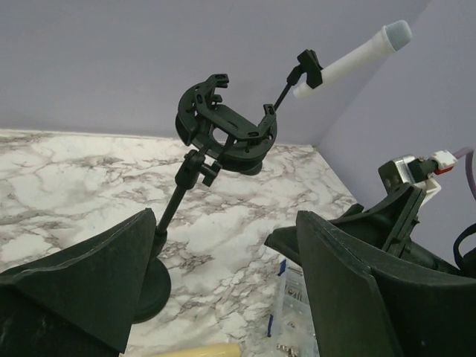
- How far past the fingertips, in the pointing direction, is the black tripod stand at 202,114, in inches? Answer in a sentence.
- To be level with the black tripod stand at 202,114, the gripper must still advance 5.7 in.
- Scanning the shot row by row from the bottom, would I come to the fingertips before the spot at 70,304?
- No.
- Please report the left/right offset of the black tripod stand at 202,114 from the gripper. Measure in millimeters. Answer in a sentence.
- To line the gripper up with the black tripod stand at 202,114, it needs to move 29 mm to the left.
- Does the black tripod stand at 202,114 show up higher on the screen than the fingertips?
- Yes.
